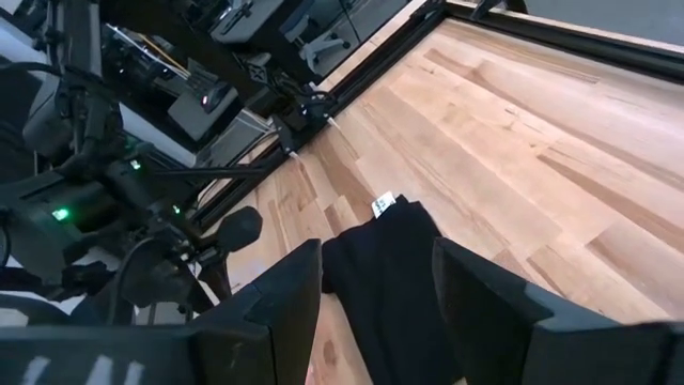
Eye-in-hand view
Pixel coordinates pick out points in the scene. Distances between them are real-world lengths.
distance from the spot at column 237, row 258 to the spot at column 120, row 184	40.1 cm
est. distance the spot at column 269, row 309 to the spot at column 479, row 234	36.7 cm
the spot at column 237, row 258 camera range	66.8 cm
real distance the spot at column 470, row 173 to the spot at column 254, row 67	43.3 cm
the spot at column 470, row 173 observed depth	44.8 cm
